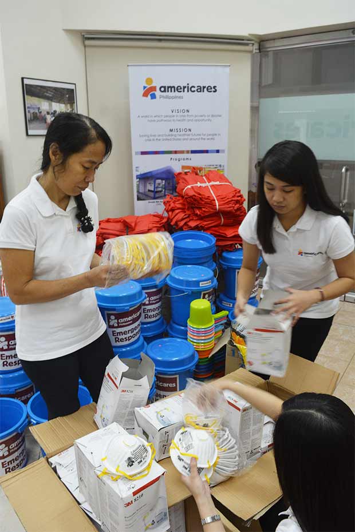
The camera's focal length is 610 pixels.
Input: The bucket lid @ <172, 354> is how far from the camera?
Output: Approx. 134.8 inches.
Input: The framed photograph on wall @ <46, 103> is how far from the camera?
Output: Approx. 178.5 inches.
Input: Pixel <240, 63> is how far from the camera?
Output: Approx. 205.3 inches.
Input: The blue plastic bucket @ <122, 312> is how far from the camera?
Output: Approx. 130.9 inches.
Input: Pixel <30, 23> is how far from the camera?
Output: Approx. 170.1 inches.
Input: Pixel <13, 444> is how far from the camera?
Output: Approx. 121.2 inches.
